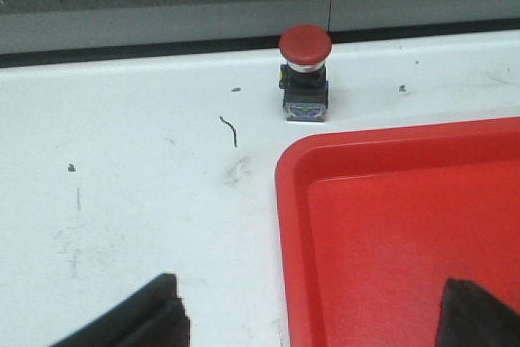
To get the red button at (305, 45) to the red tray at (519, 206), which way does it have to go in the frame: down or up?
down
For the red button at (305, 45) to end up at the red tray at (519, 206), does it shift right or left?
right
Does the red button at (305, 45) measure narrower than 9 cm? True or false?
True
